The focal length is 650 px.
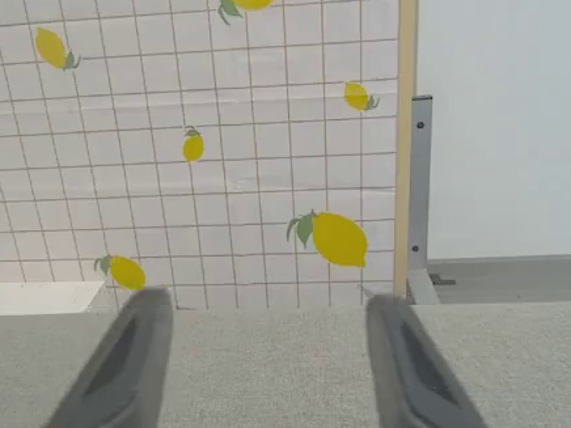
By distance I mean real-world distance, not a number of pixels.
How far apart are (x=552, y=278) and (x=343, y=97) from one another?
555 millimetres

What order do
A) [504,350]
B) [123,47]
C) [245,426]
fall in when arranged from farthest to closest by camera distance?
[123,47]
[504,350]
[245,426]

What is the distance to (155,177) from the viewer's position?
3.103 ft

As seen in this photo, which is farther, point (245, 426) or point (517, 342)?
point (517, 342)

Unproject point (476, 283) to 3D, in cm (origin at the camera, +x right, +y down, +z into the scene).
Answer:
(34.4, 12.8, 118.4)

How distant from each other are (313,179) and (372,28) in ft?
0.720

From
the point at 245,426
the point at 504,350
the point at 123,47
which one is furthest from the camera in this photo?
the point at 123,47

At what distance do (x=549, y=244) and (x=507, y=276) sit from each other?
9.1 centimetres

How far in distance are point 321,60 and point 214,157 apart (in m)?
0.202

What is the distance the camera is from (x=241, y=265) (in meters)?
0.991

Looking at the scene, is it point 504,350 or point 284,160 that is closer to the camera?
point 504,350

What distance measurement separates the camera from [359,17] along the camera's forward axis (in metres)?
0.852

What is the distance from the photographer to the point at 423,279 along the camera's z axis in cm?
110.5

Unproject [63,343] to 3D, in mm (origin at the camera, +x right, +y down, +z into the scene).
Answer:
(-153, 90, 429)

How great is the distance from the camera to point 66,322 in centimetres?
46.4

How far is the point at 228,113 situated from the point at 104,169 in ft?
0.682

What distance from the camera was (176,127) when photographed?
0.916 m

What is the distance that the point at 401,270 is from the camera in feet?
3.210

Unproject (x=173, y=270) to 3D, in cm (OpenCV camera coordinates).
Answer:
(-17.7, 9.0, 100.0)

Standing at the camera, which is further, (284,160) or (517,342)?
(284,160)

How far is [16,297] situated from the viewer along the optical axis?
0.978 meters

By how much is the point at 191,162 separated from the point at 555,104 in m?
0.583

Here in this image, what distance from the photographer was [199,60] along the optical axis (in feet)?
2.892
